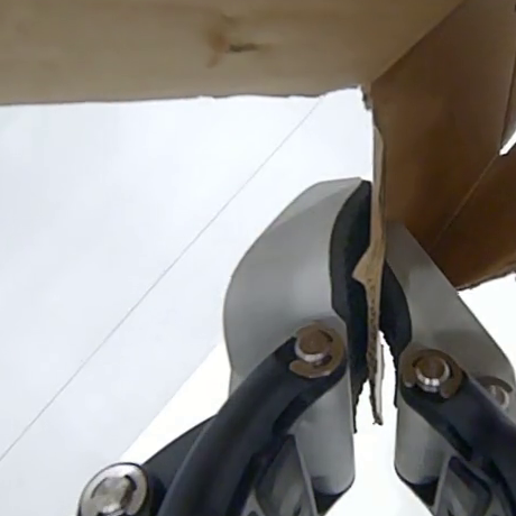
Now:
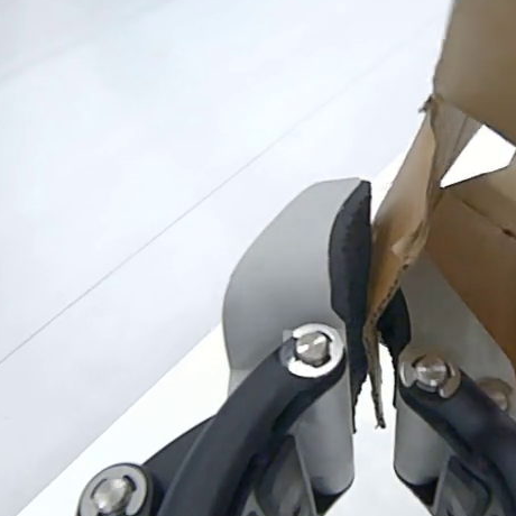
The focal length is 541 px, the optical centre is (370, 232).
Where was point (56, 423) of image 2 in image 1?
[198, 346]
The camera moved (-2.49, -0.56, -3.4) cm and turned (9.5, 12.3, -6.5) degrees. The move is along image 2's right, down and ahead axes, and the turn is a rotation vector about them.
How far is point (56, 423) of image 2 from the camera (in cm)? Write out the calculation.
In image 1: (198, 346)
Lens distortion: too large to triangulate
Depth by eye ~ 102.1 cm
